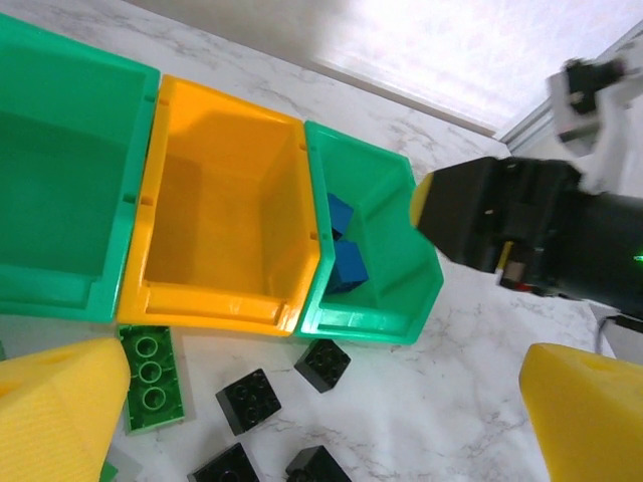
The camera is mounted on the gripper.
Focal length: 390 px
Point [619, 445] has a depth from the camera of 2.6 inches.
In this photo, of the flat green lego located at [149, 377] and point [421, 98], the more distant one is point [421, 98].
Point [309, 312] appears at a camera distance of 11.4 inches.
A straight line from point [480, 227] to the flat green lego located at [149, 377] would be 8.5 inches long.
